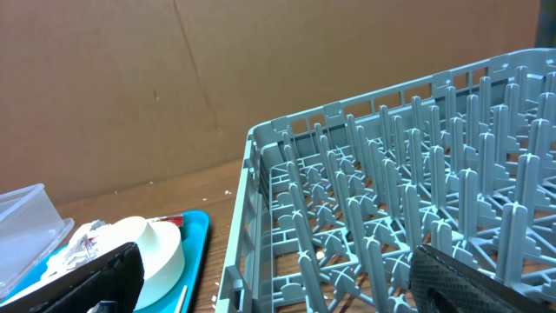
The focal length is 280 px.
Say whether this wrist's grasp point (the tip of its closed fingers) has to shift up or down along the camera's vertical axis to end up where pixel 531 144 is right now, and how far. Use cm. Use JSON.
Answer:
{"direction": "up", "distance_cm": 4.7}

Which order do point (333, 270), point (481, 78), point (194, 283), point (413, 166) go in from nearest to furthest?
point (333, 270)
point (194, 283)
point (413, 166)
point (481, 78)

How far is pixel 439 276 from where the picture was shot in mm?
79

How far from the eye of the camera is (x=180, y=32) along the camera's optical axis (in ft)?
1.742

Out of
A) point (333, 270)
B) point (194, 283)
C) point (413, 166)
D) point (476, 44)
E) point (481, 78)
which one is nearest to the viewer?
point (333, 270)

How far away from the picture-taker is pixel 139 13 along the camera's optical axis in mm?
516

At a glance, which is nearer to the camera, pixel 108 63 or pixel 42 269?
pixel 42 269

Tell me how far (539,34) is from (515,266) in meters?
0.545

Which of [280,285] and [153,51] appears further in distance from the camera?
[153,51]

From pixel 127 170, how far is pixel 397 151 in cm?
59.2

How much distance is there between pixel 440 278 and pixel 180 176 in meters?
0.650

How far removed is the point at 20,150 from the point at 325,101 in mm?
704

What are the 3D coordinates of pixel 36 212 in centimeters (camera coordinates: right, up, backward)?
(-44.4, -10.6, -51.8)

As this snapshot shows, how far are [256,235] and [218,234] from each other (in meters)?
0.142

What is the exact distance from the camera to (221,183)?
567mm

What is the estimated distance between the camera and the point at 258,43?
0.541 metres

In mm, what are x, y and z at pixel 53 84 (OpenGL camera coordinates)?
(-459, 146, -577)

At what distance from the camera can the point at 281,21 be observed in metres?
0.523

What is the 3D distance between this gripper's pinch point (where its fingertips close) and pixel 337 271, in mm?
209

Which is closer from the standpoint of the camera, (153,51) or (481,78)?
(481,78)

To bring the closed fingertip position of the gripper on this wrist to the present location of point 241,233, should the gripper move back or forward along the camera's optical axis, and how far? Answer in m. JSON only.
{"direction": "forward", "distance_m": 0.162}

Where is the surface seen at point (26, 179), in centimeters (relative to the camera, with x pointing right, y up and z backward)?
(-60.7, -5.9, -68.1)

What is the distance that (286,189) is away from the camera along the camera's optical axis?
463 mm

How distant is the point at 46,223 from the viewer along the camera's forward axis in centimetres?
53.7

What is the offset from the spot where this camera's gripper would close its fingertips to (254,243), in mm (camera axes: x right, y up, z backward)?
(-21, -56, -194)

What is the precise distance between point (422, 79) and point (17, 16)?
740mm

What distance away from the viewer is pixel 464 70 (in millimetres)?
462
